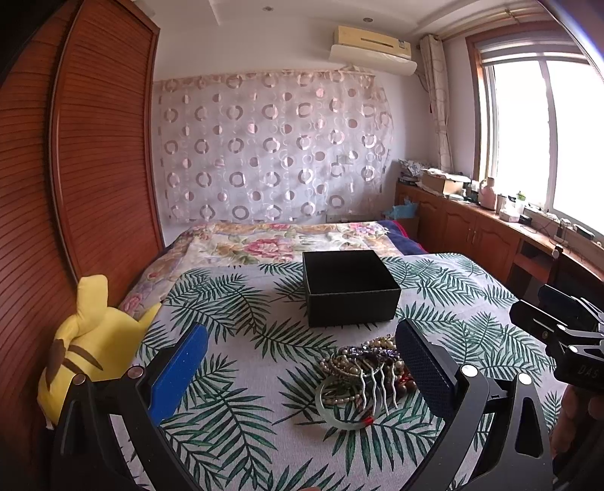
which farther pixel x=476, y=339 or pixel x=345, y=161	Pixel x=345, y=161.
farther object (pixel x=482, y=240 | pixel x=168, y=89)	Pixel x=168, y=89.
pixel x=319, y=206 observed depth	2.25 meters.
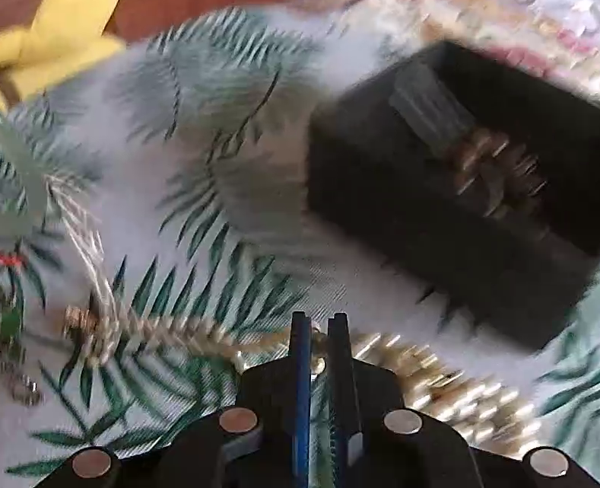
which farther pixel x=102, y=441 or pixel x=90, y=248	Pixel x=90, y=248.
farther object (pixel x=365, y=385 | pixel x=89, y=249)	Pixel x=89, y=249.
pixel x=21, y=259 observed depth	0.21 meters.
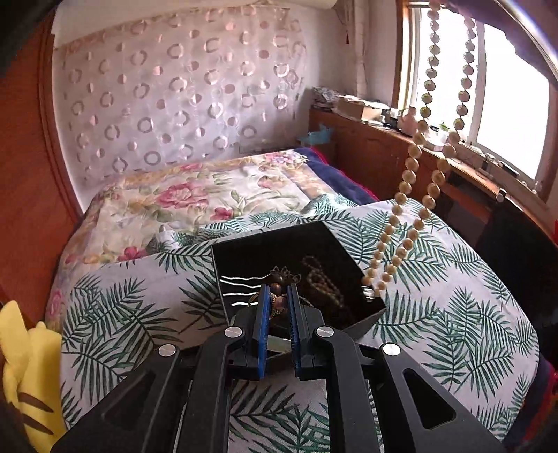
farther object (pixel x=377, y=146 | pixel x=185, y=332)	Pixel x=377, y=146.
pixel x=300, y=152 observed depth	1.39 meters.
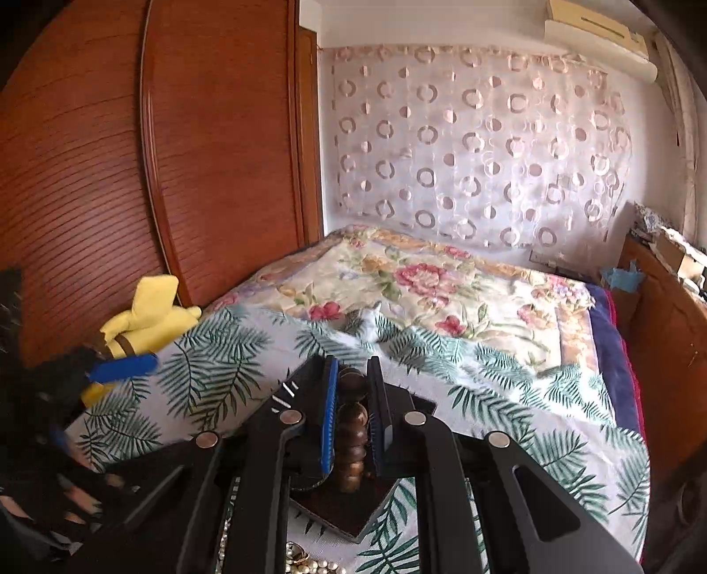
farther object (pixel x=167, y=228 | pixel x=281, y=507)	Pixel x=167, y=228.
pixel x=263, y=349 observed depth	0.35 meters.
